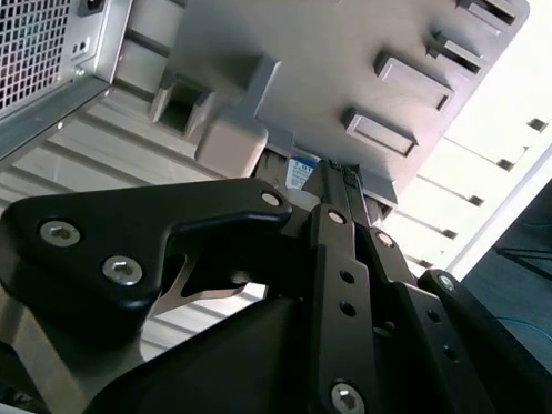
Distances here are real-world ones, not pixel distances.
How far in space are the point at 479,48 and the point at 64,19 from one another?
0.897 ft

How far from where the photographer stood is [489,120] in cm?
34.1

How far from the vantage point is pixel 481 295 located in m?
1.426

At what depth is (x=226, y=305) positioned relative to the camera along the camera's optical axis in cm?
46.7

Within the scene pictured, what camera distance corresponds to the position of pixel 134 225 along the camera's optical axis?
0.284 feet

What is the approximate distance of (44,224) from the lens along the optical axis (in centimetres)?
7.8

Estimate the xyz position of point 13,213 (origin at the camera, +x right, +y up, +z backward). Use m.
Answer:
(-0.045, -0.001, -0.078)

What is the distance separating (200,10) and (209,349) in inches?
11.66

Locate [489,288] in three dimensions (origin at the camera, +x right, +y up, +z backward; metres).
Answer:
(0.705, -0.268, -1.406)

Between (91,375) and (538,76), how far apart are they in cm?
36.1

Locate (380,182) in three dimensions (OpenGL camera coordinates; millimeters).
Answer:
(86, 20, -356)

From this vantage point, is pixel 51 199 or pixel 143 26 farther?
pixel 143 26

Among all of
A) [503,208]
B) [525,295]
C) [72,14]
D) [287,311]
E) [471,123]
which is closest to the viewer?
[287,311]

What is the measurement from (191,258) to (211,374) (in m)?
0.038

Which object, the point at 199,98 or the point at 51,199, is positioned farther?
the point at 199,98

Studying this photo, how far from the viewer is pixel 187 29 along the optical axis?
0.323 meters

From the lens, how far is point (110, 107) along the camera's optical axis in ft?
1.195

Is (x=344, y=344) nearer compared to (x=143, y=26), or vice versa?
(x=344, y=344)

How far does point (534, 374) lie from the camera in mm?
90

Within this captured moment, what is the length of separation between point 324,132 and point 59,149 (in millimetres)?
229

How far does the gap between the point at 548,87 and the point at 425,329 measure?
0.319 m

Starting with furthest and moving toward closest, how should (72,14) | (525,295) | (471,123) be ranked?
(525,295) → (471,123) → (72,14)

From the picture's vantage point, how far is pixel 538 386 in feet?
0.283
